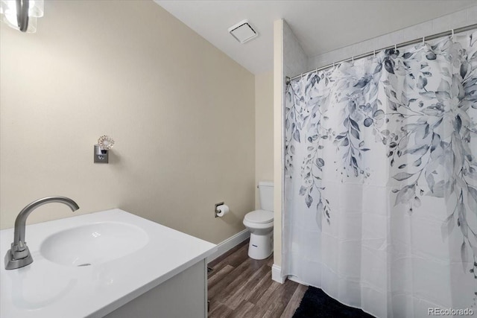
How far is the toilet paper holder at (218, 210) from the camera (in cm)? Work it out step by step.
Opposite edges: (220, 202), (217, 217)
Physical size ~ 16.7 cm
Size in the image = sqrt((220 - 217)**2 + (217 - 202)**2) = 15 px
Focal length ~ 190 px
Depth = focal length * physical size / size in the image = 190 * 16.7 / 15 = 211.5 cm
